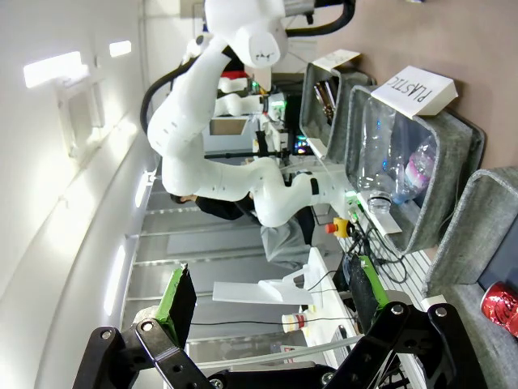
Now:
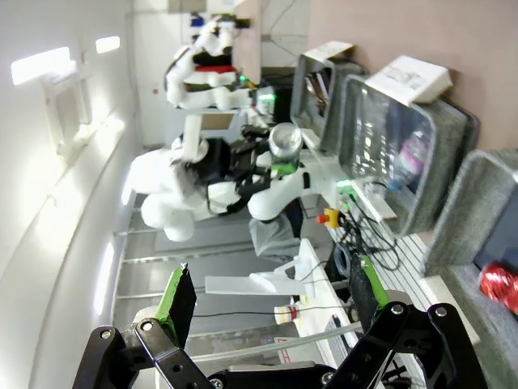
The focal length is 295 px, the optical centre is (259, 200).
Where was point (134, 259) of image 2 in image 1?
[146, 262]
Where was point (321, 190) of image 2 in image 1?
[330, 199]
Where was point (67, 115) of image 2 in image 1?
[79, 118]
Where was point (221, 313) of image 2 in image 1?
[230, 317]
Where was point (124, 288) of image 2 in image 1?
[134, 290]
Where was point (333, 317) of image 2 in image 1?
[340, 327]
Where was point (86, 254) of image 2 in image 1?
[97, 256]
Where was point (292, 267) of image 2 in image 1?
[301, 275]
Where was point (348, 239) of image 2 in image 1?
[356, 249]
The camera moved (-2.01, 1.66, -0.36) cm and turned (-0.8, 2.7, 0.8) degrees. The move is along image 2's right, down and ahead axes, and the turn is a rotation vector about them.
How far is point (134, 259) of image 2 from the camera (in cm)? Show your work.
Match in image 1: (146, 262)
Lens distortion: too large to triangulate
Depth by eye: about 348.2 cm
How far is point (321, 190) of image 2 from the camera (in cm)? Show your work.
Match in image 1: (330, 199)
Lens distortion: small
Corrected for the turn = (330, 199) rotated by (0.8, -2.7, -0.8) degrees = (315, 194)
Shift in x = 315 - 321 = -6 px, too small to triangulate
Depth by eye: about 101.3 cm
